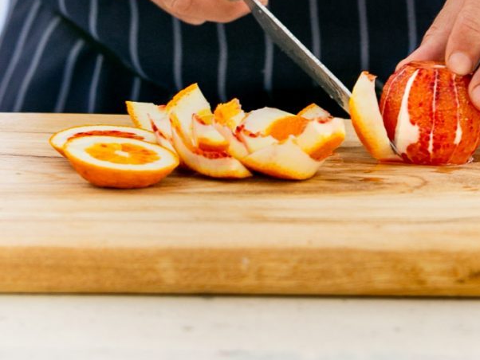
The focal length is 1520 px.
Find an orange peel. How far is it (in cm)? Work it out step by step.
Location: (119, 161)
Opposite edges: (64, 154), (175, 166)
Apparent size = sqrt((175 - 64)^2 + (166 - 154)^2) = 112 px
True size: about 6.4 cm
Depth = focal length * true size / apparent size = 1520 * 6.4 / 112 = 86.9 cm
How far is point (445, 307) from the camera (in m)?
0.754
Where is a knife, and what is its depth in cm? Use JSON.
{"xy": [280, 34], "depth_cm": 97.9}
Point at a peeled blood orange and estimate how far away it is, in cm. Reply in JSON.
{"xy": [418, 115], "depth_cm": 93.7}
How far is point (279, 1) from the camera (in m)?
1.111
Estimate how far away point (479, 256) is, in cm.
76.0
